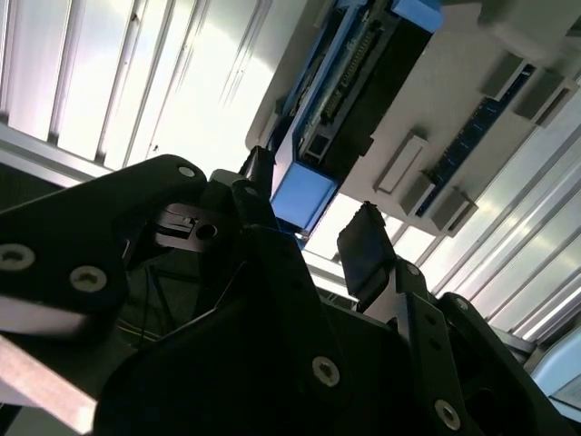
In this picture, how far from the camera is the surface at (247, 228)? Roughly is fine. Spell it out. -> Ninety-four millimetres.
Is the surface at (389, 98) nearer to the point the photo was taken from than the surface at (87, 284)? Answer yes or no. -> No.
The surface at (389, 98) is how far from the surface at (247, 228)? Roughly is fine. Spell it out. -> Eighty-two millimetres.
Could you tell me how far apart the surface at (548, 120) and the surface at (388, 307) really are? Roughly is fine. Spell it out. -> Two hundred fifty-one millimetres.
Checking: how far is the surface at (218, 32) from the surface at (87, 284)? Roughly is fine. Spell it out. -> Two hundred fifty-three millimetres.
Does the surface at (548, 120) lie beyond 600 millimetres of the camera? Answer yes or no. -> No.
